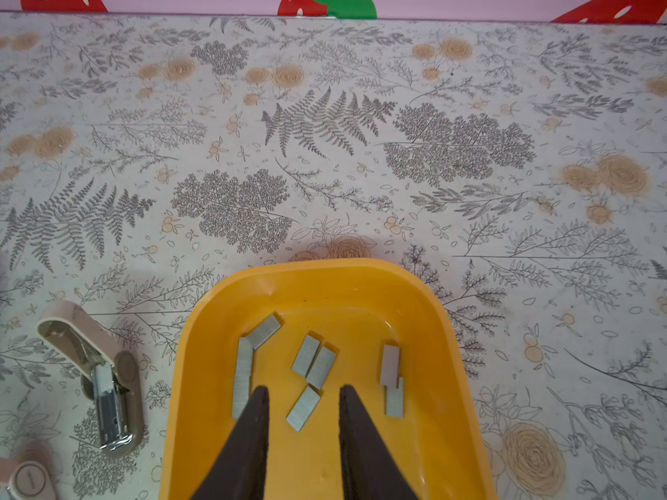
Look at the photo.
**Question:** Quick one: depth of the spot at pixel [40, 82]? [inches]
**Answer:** 13.0 inches

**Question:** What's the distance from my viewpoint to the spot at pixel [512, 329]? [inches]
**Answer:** 9.5 inches

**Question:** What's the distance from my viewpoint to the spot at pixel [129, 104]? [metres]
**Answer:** 0.321 metres

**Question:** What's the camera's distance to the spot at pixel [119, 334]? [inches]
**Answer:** 8.7 inches

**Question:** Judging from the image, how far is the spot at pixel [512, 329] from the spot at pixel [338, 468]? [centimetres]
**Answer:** 16.6 centimetres

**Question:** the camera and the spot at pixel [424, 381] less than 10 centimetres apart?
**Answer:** no

